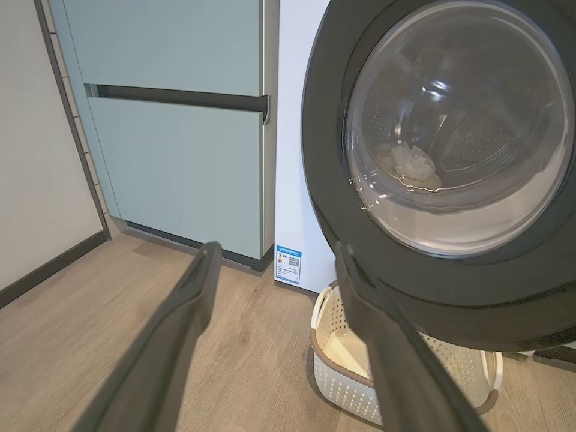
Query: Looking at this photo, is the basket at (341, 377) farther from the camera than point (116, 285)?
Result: No.
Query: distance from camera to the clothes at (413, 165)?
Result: That's 52.1 centimetres.
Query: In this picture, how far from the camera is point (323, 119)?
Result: It's 49.3 centimetres away.
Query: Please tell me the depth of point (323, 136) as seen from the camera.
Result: I'd estimate 50.6 centimetres.
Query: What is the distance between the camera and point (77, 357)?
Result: Its depth is about 64.9 centimetres.
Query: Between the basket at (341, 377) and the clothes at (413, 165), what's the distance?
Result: Best guess: 37.4 centimetres.
